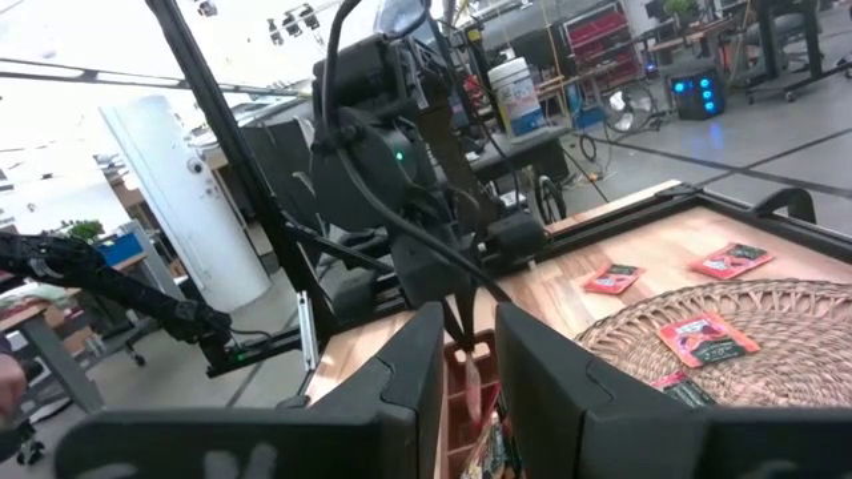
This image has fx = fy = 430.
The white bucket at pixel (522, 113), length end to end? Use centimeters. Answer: 20.0 cm
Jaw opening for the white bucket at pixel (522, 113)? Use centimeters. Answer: 9.7 cm
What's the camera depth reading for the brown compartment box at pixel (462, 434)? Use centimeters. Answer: 42.5 cm
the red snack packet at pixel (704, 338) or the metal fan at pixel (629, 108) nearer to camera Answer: the red snack packet
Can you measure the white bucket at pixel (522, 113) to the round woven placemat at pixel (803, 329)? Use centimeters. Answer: 89.0 cm
